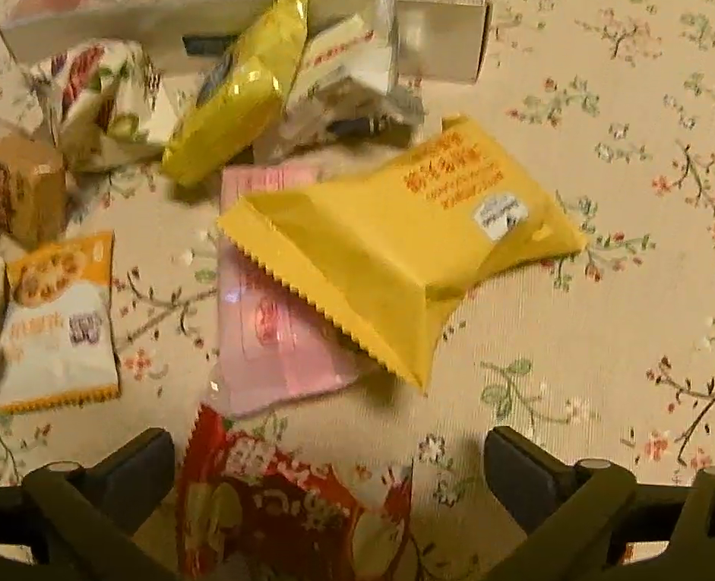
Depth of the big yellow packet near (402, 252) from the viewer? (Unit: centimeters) The camera is 14.9 cm from the big yellow packet near (402, 252).
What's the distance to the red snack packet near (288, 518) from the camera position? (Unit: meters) Its depth is about 0.138 m.
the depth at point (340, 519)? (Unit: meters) Depth: 0.137 m.
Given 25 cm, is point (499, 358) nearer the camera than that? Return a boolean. True
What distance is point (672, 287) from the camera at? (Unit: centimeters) It's roughly 20.2 cm from the lens.
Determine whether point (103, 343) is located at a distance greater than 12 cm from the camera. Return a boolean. True
